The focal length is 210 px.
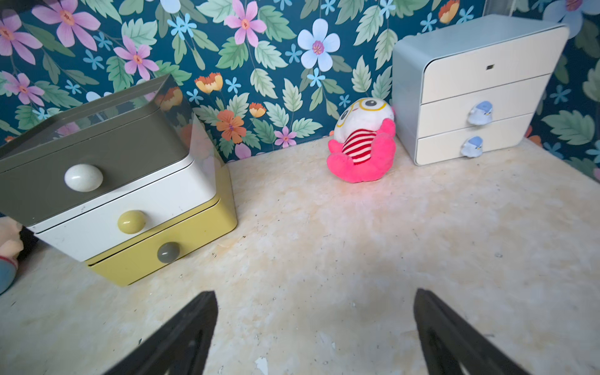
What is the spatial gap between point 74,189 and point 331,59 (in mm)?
461

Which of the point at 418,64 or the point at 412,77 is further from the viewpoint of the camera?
the point at 412,77

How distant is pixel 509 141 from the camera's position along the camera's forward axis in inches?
13.79

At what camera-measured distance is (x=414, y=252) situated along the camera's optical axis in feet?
0.881

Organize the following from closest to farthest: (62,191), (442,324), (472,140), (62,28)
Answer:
(442,324) < (62,191) < (472,140) < (62,28)

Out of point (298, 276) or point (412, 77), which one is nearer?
point (298, 276)

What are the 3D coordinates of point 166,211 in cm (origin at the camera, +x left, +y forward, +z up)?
(20.5, 30.0, -3.8)

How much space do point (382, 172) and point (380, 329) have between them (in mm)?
213

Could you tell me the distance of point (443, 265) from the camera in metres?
0.249

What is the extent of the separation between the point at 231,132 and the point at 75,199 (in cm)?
32.4

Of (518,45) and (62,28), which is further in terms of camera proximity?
(62,28)

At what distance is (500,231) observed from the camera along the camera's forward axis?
0.856 ft

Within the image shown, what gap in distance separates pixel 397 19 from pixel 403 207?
1.180 feet

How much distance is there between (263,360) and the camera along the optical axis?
225 mm

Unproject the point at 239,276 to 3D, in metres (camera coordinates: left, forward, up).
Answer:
(0.102, 0.304, -0.126)

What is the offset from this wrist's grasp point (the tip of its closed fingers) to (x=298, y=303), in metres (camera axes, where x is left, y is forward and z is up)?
(0.014, 0.162, -0.087)

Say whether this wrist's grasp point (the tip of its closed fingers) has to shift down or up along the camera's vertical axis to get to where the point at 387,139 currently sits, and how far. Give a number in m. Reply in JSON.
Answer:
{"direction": "up", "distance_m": 0.111}

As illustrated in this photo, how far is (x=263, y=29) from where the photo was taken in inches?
16.49

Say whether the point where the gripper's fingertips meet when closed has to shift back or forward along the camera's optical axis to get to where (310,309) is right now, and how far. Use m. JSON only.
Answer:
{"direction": "forward", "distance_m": 0.154}

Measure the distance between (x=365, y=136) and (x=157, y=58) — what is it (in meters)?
0.446

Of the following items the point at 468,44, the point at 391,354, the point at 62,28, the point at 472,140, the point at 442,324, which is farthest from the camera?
the point at 62,28

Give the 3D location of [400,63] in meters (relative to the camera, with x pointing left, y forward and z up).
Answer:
(-0.154, 0.360, 0.189)

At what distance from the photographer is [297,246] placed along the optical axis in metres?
0.316

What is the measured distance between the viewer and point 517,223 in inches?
10.37

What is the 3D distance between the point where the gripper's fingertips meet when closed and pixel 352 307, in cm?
17.4

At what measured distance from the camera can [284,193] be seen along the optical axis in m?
0.409

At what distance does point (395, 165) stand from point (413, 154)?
3.7cm
